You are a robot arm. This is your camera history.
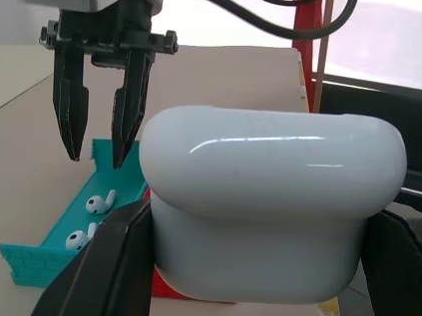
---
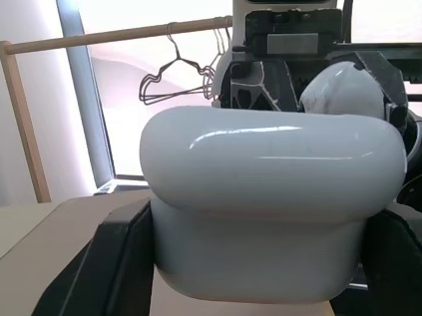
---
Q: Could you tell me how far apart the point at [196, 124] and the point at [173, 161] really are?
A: 0.9 cm
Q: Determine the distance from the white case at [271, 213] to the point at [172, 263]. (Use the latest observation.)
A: 2.9 cm
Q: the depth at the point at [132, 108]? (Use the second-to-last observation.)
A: 26.5 cm
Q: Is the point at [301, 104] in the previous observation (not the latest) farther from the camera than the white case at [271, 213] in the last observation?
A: yes
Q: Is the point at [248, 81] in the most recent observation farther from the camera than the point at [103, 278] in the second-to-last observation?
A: yes
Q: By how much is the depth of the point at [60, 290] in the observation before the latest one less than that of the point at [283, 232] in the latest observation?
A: 2.3 cm
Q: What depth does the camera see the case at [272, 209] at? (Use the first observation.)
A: 7.5 cm
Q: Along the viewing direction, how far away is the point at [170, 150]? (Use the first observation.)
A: 7.5 cm
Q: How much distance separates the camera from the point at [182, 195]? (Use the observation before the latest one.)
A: 7.6 cm
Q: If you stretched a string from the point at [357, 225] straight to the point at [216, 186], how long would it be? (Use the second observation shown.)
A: 3.6 cm
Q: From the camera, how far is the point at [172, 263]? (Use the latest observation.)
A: 9.2 cm
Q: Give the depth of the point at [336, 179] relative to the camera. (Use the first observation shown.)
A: 7.2 cm
